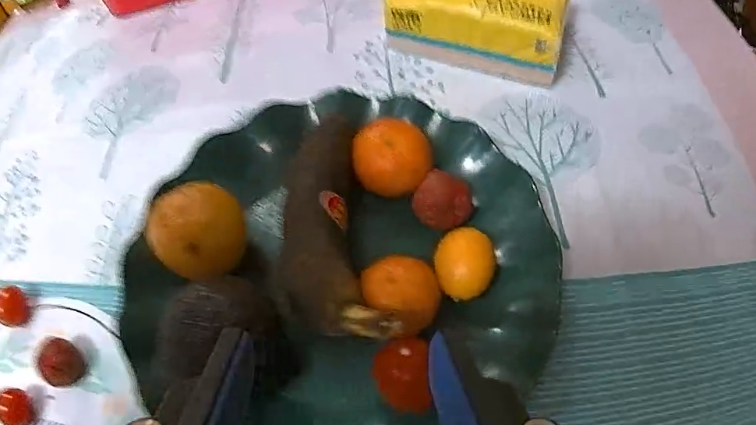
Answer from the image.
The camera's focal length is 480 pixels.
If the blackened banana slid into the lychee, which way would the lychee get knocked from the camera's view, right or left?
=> Right
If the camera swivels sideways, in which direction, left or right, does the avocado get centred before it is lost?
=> Left
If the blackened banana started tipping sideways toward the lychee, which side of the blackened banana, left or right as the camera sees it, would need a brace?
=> Right
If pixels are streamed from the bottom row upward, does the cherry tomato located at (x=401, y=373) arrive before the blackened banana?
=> Yes
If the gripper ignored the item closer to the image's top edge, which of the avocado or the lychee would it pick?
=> The avocado
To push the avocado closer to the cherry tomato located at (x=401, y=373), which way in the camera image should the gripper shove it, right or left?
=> Right
